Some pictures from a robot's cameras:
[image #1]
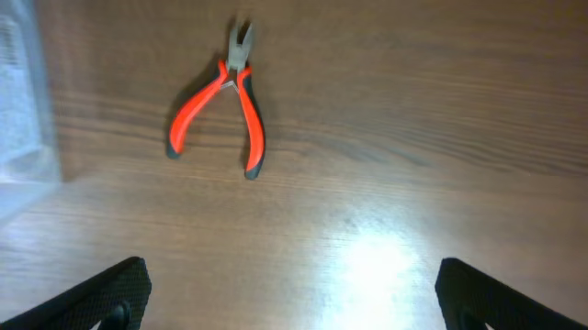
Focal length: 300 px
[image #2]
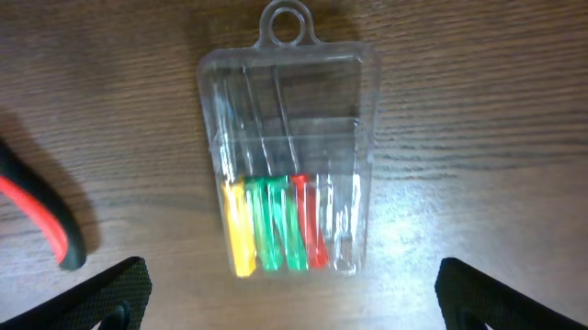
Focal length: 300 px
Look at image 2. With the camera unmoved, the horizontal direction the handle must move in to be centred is right.
